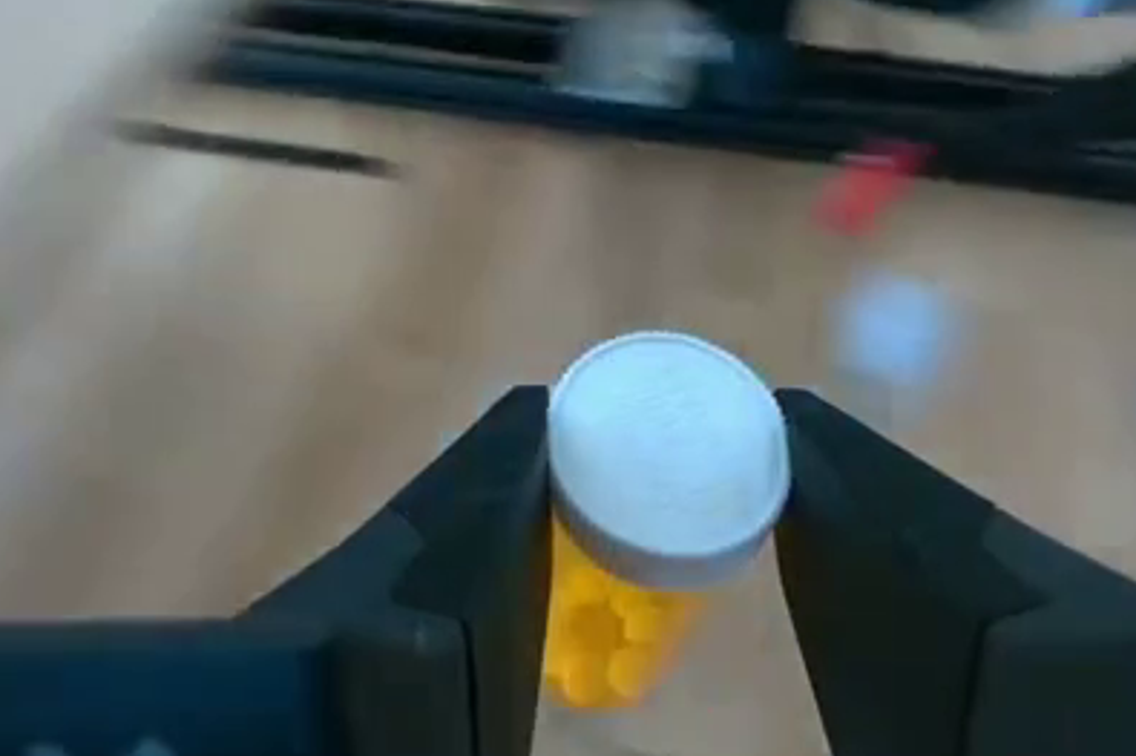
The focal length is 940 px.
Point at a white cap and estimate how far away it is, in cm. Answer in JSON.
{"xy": [668, 426], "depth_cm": 9.4}
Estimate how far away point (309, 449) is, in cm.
34.0
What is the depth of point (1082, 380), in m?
0.36
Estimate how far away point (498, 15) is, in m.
0.51
